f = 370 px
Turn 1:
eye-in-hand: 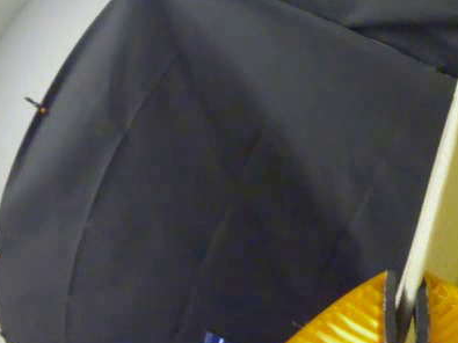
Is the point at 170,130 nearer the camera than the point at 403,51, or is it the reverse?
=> Going with the point at 403,51.
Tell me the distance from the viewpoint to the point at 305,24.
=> Roughly 113.3 centimeters.
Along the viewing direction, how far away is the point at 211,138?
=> It's roughly 122.0 centimeters from the lens.
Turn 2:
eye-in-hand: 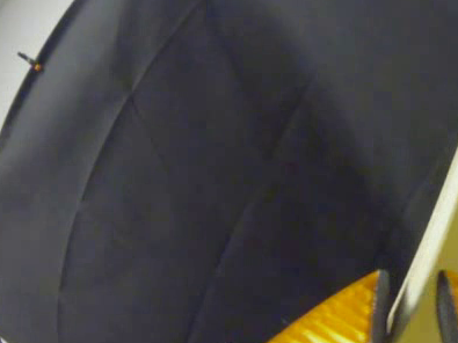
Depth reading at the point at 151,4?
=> 107.2 centimeters.
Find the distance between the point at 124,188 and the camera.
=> 99.3 centimeters.
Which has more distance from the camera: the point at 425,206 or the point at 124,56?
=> My answer is the point at 124,56.
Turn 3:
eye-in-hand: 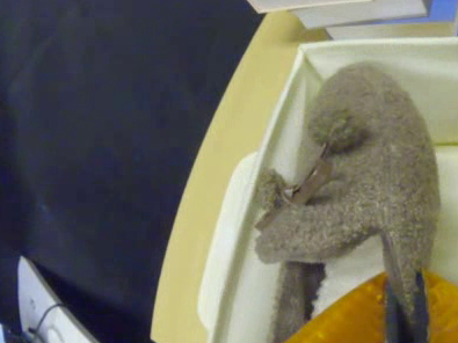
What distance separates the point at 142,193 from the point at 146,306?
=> About 33.5 centimeters apart.
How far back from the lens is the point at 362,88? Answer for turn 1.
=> Looks like 103.2 centimeters.
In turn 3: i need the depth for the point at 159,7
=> Roughly 78.2 centimeters.
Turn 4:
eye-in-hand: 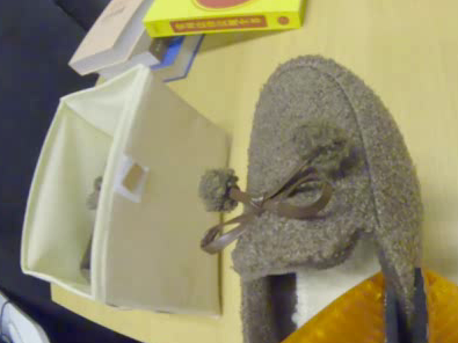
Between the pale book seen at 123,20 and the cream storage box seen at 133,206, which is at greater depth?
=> The pale book is deeper.
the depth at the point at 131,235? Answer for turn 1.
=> Roughly 119.7 centimeters.
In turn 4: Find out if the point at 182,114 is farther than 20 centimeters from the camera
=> Yes.
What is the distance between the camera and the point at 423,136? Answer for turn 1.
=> Approximately 94.0 centimeters.
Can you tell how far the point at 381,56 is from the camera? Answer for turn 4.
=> Approximately 41.5 centimeters.
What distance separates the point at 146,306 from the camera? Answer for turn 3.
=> Its depth is about 91.0 centimeters.
